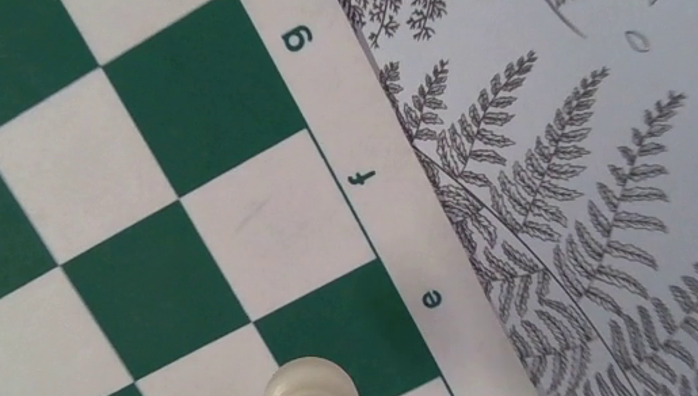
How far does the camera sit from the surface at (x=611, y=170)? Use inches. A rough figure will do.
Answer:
6 in or so.
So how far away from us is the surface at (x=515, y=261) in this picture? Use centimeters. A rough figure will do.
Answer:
Approximately 15 cm.
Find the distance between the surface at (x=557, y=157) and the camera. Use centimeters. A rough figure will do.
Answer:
Roughly 15 cm.
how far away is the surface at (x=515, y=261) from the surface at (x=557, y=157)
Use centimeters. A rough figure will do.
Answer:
Roughly 3 cm.
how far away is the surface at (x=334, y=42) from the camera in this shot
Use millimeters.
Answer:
143 mm, roughly.
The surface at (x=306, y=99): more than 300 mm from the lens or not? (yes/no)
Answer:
no
